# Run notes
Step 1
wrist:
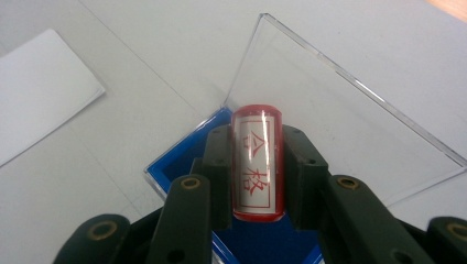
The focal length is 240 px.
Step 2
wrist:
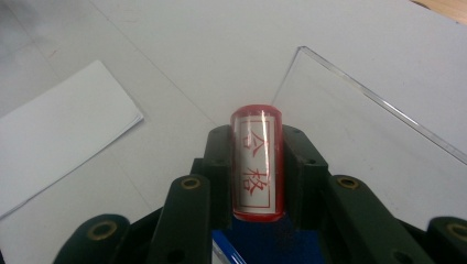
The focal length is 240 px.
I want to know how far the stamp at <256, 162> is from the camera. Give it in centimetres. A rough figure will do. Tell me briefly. Roughly 9 cm from the viewpoint.
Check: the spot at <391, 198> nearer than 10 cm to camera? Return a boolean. False
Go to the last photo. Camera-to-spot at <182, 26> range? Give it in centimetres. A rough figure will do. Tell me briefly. The spot at <182, 26> sits about 30 cm away.
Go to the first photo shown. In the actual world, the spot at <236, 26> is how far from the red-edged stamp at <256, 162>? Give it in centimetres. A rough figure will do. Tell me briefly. Looks like 22 cm.
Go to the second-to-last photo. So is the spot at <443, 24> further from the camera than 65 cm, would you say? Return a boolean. False
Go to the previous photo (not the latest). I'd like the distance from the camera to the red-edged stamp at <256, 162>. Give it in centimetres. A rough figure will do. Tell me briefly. Around 9 cm.
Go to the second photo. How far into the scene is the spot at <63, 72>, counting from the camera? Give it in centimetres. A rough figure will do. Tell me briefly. 28 cm, roughly.
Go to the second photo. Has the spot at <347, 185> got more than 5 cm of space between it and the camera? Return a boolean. True
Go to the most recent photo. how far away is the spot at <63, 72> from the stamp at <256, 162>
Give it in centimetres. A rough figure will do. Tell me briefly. Somewhere around 29 cm.
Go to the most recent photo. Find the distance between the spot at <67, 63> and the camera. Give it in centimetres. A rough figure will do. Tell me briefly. Looks like 29 cm.
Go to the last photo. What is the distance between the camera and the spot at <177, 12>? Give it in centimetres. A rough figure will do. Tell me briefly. 32 cm from the camera.
